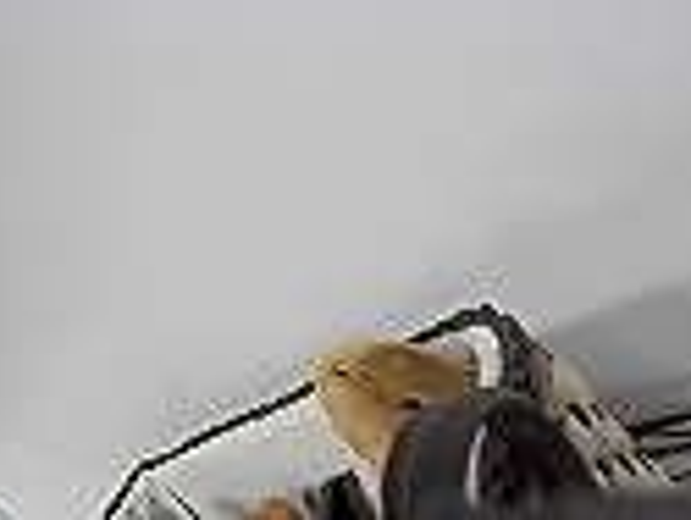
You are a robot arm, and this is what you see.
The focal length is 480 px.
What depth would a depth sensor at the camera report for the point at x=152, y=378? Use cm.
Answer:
55.0 cm
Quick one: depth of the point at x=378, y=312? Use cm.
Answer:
35.3 cm
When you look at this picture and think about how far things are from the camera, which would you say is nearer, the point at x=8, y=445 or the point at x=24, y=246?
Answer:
the point at x=24, y=246
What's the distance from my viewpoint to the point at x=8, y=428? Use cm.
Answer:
82.9 cm
